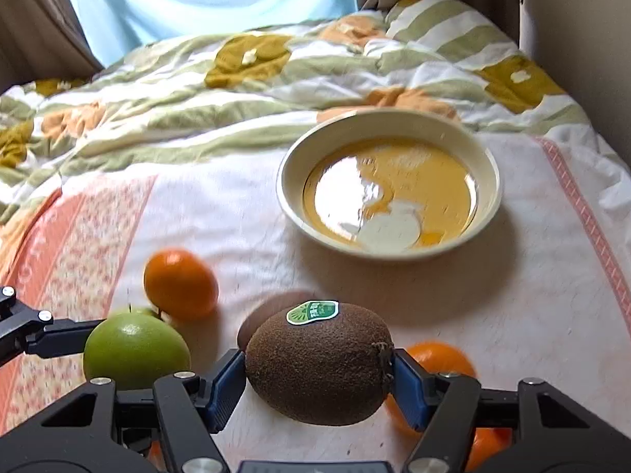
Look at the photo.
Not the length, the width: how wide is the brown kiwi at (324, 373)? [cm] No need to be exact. 5 centimeters.
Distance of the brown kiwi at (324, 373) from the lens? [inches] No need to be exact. 5 inches.
